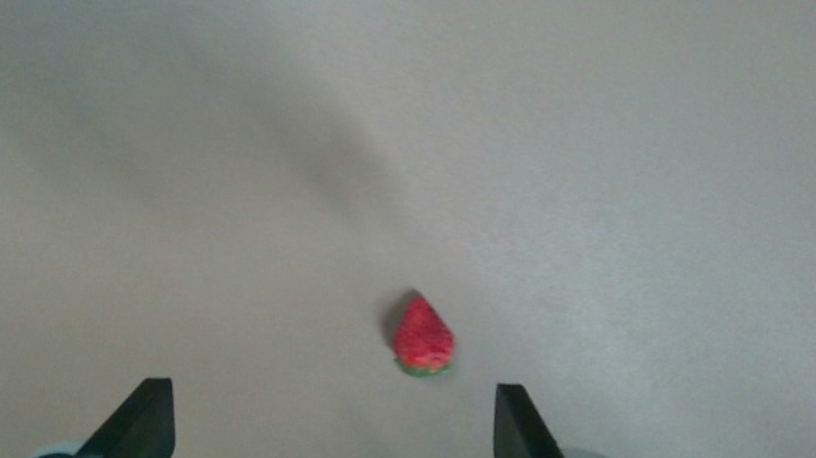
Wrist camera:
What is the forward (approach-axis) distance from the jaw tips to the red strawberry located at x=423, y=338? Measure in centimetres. 10.9 cm
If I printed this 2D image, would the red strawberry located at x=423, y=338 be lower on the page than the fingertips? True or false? false
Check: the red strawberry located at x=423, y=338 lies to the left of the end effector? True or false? false
